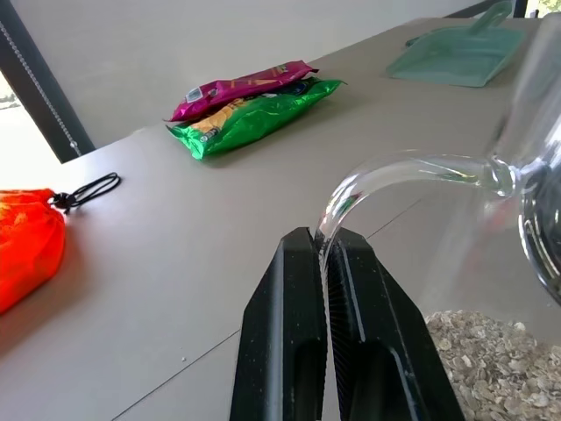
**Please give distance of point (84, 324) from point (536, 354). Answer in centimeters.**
24.2

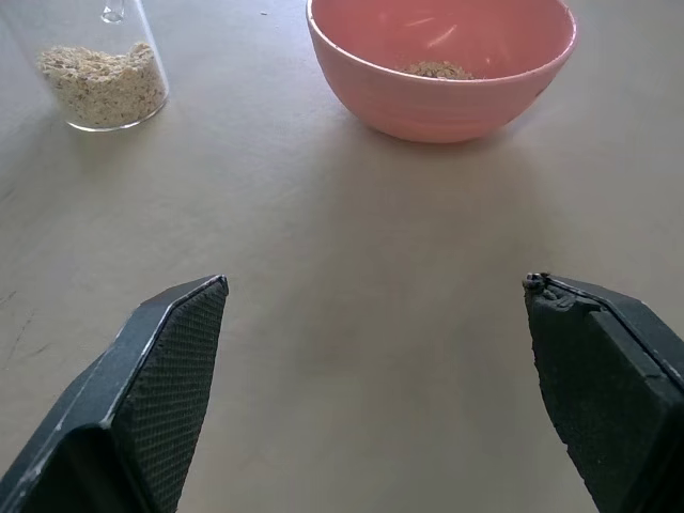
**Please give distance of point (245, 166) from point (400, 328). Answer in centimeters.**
11.8

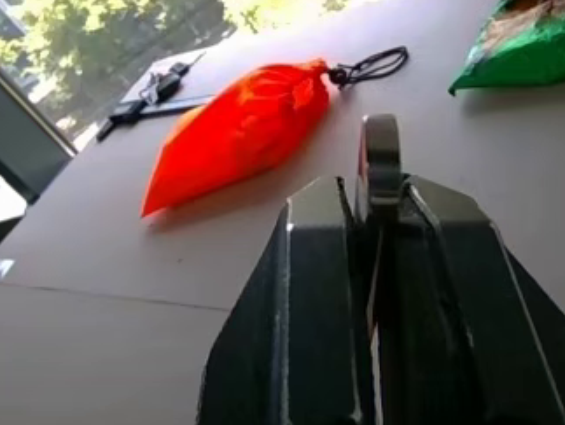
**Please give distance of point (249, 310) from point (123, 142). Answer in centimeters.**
83.4

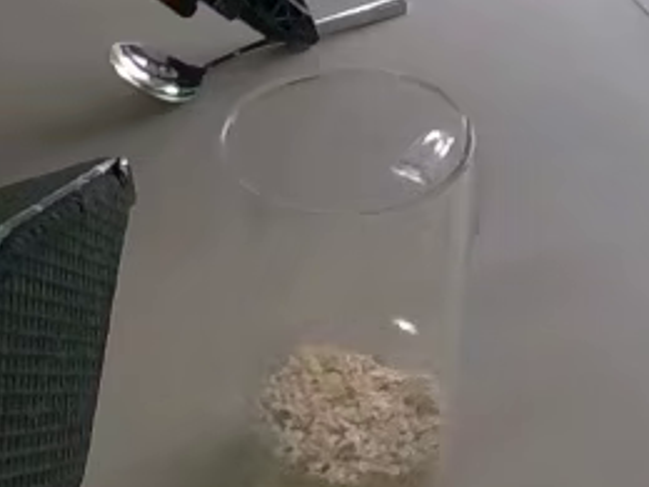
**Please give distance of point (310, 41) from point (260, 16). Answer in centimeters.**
4.3

